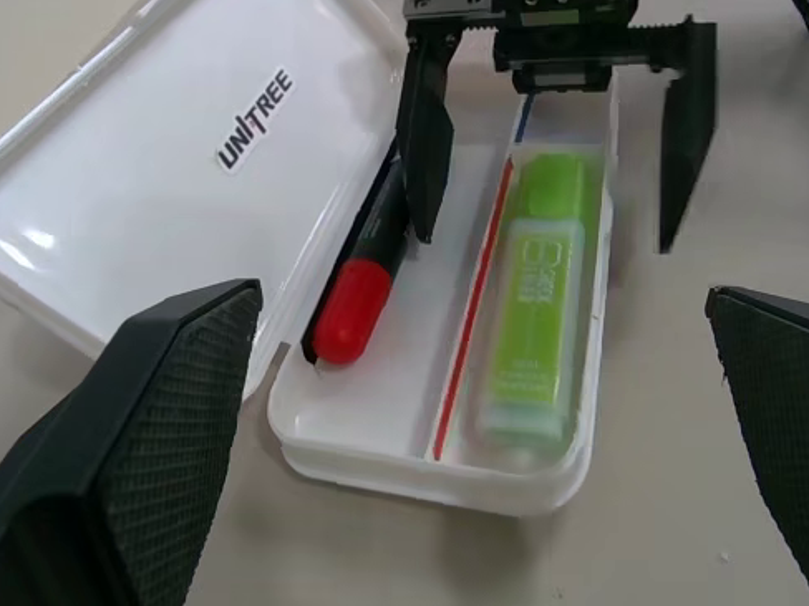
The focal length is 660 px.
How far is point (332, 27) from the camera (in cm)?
26.7
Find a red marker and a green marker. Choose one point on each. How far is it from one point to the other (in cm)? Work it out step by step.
Red marker: at (360, 293), depth: about 20.5 cm
Green marker: at (526, 406), depth: about 17.8 cm
Gap across the image: about 5.7 cm
Depth gap = 20.5 - 17.8 = 2.7 cm
Straight-line distance = sqrt(gap across the image^2 + depth gap^2) = sqrt(5.7^2 + 2.7^2) = 6.3 cm
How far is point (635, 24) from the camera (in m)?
0.33
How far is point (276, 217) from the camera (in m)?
0.21
